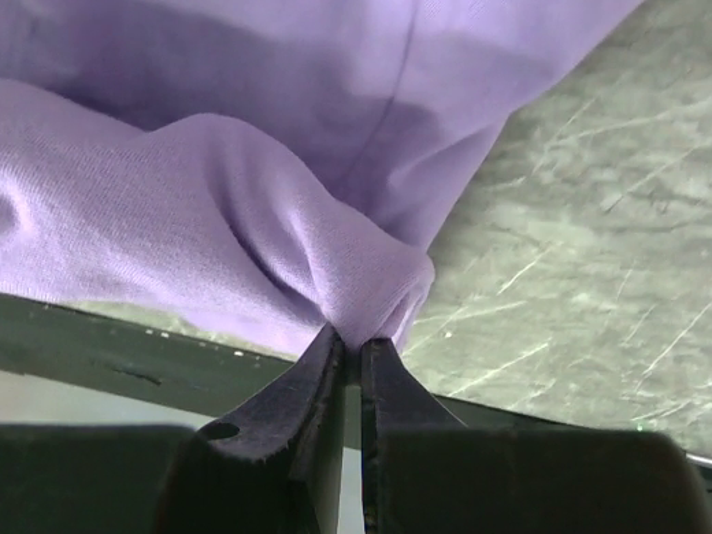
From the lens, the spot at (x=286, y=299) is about 16.0 centimetres away.
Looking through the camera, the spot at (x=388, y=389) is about 9.2 centimetres away.
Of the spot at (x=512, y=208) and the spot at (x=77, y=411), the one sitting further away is the spot at (x=77, y=411).
